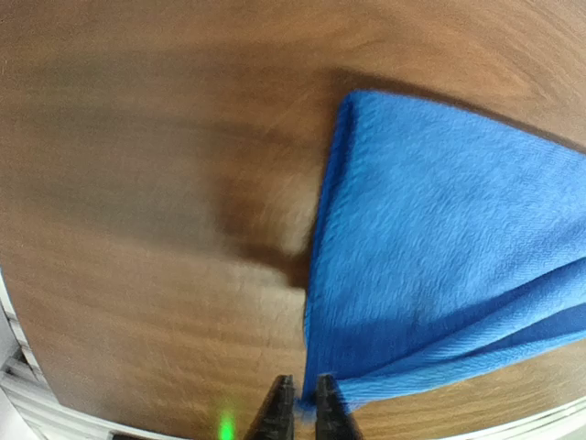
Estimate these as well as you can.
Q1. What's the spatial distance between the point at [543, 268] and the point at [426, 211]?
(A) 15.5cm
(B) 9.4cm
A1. B

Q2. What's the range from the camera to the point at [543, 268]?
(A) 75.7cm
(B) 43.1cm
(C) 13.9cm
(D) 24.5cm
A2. C

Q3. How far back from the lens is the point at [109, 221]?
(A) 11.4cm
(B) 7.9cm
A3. A

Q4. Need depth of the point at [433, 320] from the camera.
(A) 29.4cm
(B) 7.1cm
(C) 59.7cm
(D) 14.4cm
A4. D

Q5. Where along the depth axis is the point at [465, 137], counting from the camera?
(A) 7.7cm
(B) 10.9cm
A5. B

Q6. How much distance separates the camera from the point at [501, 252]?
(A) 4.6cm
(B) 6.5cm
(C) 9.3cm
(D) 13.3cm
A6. D

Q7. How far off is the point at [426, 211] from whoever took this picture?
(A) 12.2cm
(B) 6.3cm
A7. A

